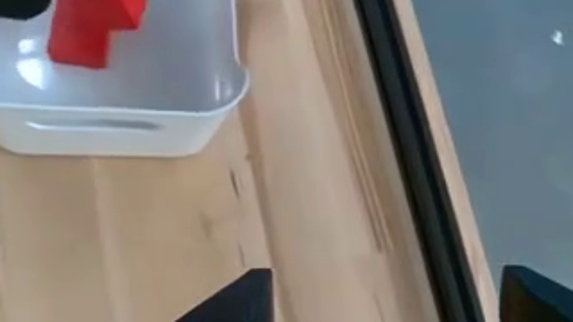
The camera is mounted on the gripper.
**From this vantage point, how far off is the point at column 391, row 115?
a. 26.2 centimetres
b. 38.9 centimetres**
b

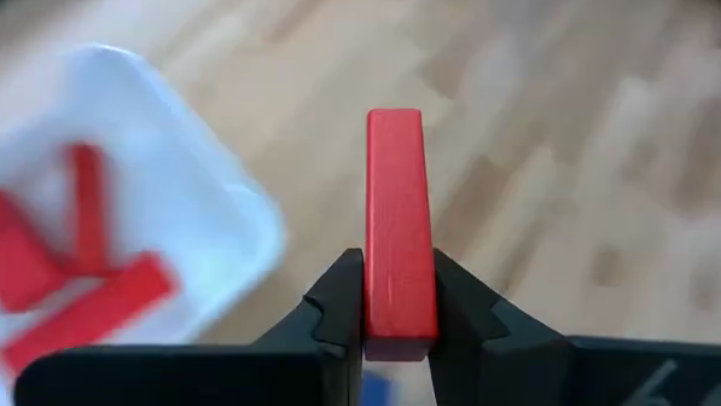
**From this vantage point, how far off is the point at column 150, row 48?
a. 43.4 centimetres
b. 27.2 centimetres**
b

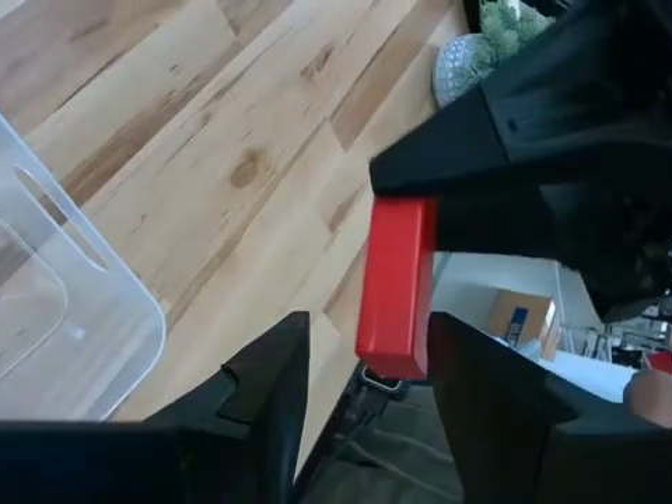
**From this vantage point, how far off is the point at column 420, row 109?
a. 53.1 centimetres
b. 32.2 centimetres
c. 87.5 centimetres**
a

